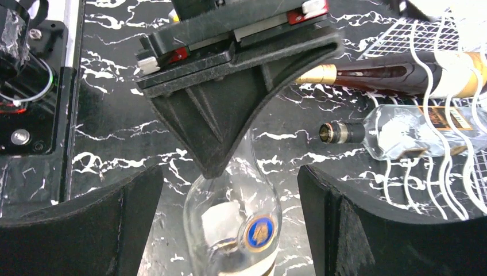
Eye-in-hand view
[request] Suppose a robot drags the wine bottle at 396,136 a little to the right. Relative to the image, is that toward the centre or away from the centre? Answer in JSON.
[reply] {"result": "away from the centre"}
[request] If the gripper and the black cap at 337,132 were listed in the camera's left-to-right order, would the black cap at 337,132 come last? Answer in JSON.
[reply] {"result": "yes"}
